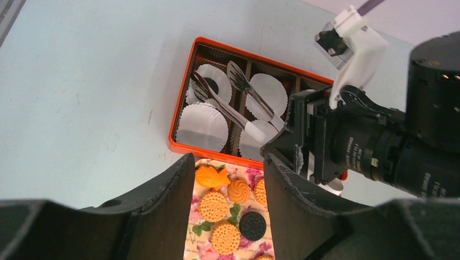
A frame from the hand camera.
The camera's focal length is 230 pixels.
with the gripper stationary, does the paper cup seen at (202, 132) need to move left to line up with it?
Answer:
No
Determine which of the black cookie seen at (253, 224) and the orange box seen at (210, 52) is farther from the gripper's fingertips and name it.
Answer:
The orange box
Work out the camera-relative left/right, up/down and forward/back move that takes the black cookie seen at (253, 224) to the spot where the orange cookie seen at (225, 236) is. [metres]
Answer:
0.045 m left, 0.014 m down and 0.014 m back
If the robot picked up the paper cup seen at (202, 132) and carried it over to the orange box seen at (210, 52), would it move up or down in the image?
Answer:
Up
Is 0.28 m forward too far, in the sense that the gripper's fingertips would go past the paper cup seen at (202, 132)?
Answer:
Yes
